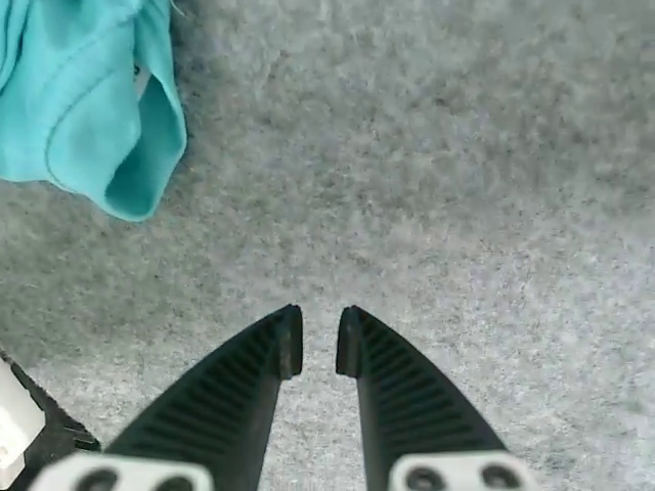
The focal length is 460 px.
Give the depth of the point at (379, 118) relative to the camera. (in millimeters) roughly 152 mm
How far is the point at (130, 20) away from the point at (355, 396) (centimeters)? roughly 16.3 cm
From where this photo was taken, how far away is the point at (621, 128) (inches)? roughly 5.8 in
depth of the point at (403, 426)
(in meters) roughly 0.089 m
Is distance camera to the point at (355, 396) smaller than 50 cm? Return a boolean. true
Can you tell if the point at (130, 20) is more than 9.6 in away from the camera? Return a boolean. false
